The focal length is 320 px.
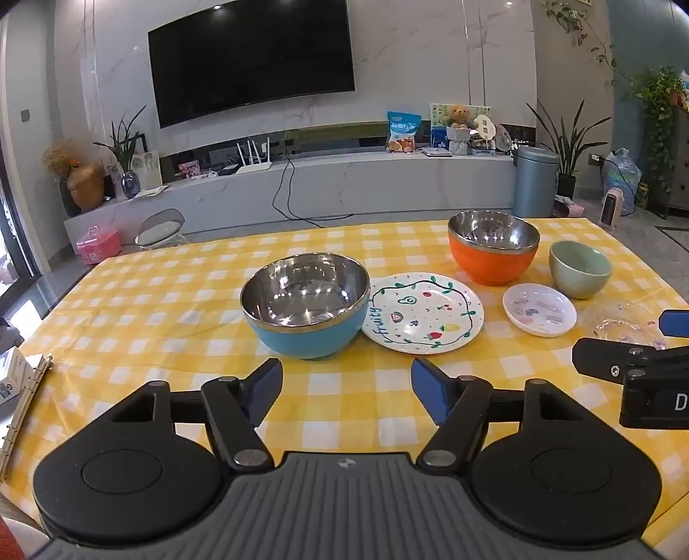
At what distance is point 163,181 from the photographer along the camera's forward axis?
1870 mm

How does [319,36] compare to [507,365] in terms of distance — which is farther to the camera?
[319,36]

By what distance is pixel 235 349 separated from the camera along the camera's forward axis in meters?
0.343

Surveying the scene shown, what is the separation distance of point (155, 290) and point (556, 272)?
60.3 cm

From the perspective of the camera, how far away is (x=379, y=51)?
1.463 metres

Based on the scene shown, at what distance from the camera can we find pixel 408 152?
1.708 m

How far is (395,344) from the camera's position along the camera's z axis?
0.315m

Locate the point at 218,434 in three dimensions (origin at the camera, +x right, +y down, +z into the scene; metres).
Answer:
(-0.031, 0.036, 0.068)

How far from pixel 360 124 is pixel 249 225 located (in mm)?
890

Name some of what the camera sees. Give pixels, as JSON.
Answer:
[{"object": "glass plate", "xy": [620, 325]}]

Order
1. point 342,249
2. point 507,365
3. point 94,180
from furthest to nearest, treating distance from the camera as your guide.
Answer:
point 94,180
point 342,249
point 507,365

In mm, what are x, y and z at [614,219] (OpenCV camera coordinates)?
(1630, -410, 1406)

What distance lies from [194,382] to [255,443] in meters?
0.281

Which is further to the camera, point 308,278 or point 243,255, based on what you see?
point 243,255

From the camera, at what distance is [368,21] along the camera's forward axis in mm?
1353

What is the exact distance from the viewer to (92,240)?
156.9 cm

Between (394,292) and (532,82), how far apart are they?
6.727 ft

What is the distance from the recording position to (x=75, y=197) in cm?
165.4
